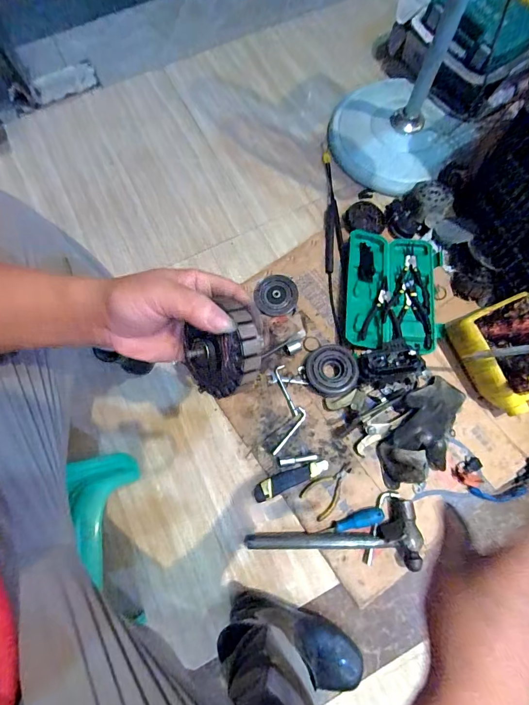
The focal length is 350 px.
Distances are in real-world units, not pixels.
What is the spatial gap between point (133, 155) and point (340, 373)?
830mm

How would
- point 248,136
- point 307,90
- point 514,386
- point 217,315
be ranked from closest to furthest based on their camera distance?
point 217,315
point 514,386
point 248,136
point 307,90

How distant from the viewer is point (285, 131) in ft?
3.483

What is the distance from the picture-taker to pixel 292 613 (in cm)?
62.0

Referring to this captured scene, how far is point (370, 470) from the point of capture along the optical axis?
734 millimetres

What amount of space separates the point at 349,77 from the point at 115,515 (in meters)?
1.558

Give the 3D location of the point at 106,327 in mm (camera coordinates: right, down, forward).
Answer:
(-123, -20, 272)

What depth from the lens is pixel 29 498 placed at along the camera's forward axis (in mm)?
363

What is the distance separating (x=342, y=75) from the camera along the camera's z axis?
125.4cm

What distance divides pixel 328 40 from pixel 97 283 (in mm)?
1451

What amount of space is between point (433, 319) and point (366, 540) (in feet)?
1.656

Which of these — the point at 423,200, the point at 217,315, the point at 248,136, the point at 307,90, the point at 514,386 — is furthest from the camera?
the point at 307,90

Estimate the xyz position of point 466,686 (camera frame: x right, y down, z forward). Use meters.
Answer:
(0.108, 0.179, 0.187)

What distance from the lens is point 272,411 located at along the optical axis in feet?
2.539

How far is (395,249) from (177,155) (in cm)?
65.2

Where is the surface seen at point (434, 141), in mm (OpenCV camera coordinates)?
(479, -597, 987)

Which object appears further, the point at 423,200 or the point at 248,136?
the point at 248,136

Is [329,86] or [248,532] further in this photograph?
[329,86]

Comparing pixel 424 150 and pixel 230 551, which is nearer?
pixel 230 551

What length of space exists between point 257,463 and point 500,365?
53.2 cm

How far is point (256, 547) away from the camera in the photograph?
684mm

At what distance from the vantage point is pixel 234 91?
1081 mm

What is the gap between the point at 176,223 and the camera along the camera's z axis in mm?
922
